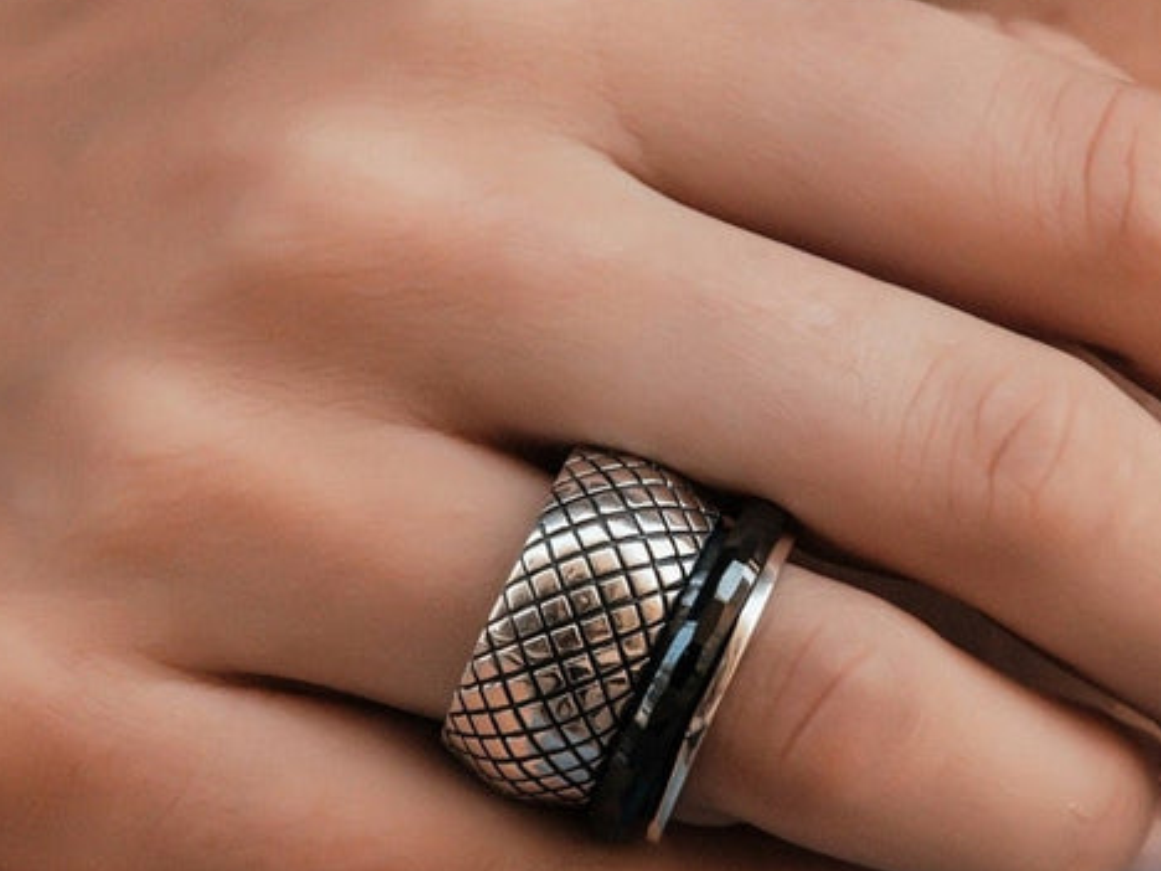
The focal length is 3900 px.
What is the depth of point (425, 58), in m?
0.236
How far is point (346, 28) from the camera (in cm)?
23.9
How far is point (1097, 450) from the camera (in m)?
0.224
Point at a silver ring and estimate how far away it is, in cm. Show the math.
Position in the image: (576, 624)
Endpoints: (497, 792), (653, 460)
Size in pixels = √((653 − 497)² + (792 − 460)²) = 367 px
Physical size ≈ 2.1 cm
Distance from the camera = focal length × physical size / size in pixels = 3900 × 2.1 / 367 = 22.3 cm
